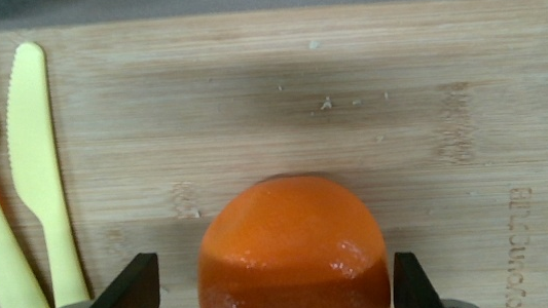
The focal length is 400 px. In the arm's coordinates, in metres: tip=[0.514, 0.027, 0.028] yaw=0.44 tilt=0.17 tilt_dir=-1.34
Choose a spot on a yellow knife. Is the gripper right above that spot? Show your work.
Yellow knife: at (33, 155)
Going straight down, the gripper lands at: (277, 261)
Error right in the image ≈ -0.110 m
Error up in the image ≈ 0.039 m
Image right, in the arm's axes = (cos(yaw), sin(yaw)) = (cos(0.44), sin(0.44)) = (0.905, 0.426)
Image up, in the arm's axes = (-sin(yaw), cos(yaw)) = (-0.426, 0.905)
Move = error right * image right + error up * image up = -0.110 * (0.905, 0.426) + 0.039 * (-0.426, 0.905) = (-0.116, -0.012) m
Target = tip + move = (0.514, 0.027) + (-0.116, -0.012) = (0.398, 0.015) m
Distance to move = sqrt((-0.116)^2 + (-0.012)^2) = 0.117 m
Lined up (within 0.02 m)? 0.117 >= 0.02, so no
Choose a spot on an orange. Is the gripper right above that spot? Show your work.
Orange: at (293, 270)
Going straight down, the gripper lands at: (277, 261)
Error right in the image ≈ 0.009 m
Error up in the image ≈ 0.018 m (measured in the arm's xy plane; from this camera angle, the point appears below the landing spot)
Image right, in the arm's axes = (cos(yaw), sin(yaw)) = (cos(0.44), sin(0.44)) = (0.905, 0.426)
Image up, in the arm's axes = (-sin(yaw), cos(yaw)) = (-0.426, 0.905)
Move = error right * image right + error up * image up = 0.009 * (0.905, 0.426) + 0.018 * (-0.426, 0.905) = (0.000, 0.020) m
Target = tip + move = (0.514, 0.027) + (0.000, 0.020) = (0.514, 0.047) m
Distance to move = sqrt(0.000^2 + 0.020^2) = 0.02000 m
Lined up (within 0.02 m)? 0.02000 >= 0.02, so no
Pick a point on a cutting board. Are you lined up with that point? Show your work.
Cutting board: at (439, 107)
Going straight down, the gripper lands at: (277, 261)
Error right in the image ≈ 0.069 m
Error up in the image ≈ 0.059 m
Image right, in the arm's axes = (cos(yaw), sin(yaw)) = (cos(0.44), sin(0.44)) = (0.905, 0.426)
Image up, in the arm's axes = (-sin(yaw), cos(yaw)) = (-0.426, 0.905)
Move = error right * image right + error up * image up = 0.069 * (0.905, 0.426) + 0.059 * (-0.426, 0.905) = (0.037, 0.083) m
Target = tip + move = (0.514, 0.027) + (0.037, 0.083) = (0.551, 0.110) m
Distance to move = sqrt(0.037^2 + 0.083^2) = 0.091 m
Lined up (within 0.02 m)? 0.091 >= 0.02, so no
